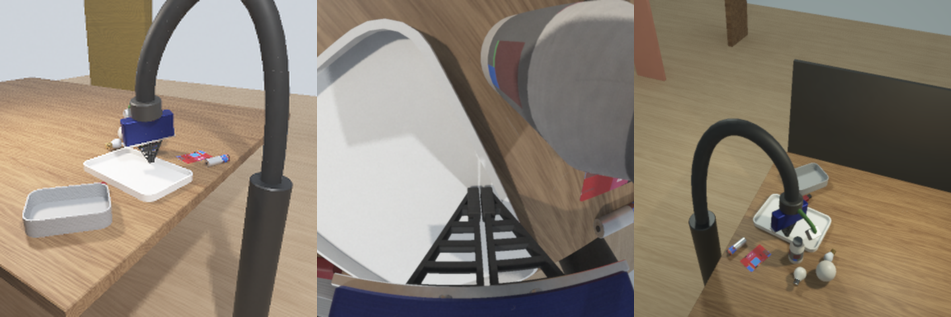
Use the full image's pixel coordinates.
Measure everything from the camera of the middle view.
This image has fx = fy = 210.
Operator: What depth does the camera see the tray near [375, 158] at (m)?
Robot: 0.106 meters
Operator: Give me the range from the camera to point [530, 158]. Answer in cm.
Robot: 12.8 centimeters
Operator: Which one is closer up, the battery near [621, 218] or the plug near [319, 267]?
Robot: The plug
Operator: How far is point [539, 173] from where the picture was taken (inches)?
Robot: 5.3 inches
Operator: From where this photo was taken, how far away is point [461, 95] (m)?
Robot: 0.100 meters
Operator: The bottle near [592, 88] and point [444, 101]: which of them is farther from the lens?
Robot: Point [444, 101]
